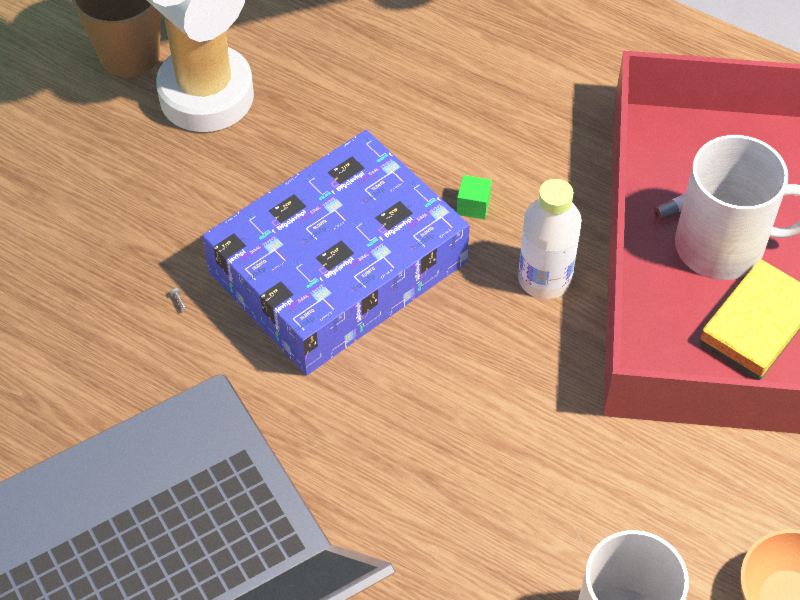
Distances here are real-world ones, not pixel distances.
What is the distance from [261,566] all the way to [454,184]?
0.453m

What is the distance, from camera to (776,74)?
154.0cm

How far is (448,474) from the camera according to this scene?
136.4cm

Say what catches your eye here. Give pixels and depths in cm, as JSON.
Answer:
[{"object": "cube", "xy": [474, 197], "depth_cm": 149.9}, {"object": "bottle", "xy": [549, 241], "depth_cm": 139.1}]

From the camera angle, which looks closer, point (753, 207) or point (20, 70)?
point (753, 207)

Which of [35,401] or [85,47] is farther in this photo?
[85,47]

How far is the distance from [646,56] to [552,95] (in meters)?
0.116

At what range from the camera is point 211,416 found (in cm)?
138.3

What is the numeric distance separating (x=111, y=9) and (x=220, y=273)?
35.7 centimetres

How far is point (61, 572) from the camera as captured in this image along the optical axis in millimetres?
1300

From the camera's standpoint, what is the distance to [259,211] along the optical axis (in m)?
1.448

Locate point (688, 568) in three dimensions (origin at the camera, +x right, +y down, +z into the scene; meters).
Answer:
(0.247, 0.230, 1.314)

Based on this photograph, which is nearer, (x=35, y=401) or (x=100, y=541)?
(x=100, y=541)

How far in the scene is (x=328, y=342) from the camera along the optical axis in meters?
1.405

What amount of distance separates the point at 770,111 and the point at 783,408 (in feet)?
1.231

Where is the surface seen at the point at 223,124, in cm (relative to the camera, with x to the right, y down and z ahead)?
(-18.1, -18.0, 157.5)

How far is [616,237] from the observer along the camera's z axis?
1.423 m

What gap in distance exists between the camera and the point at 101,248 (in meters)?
1.502
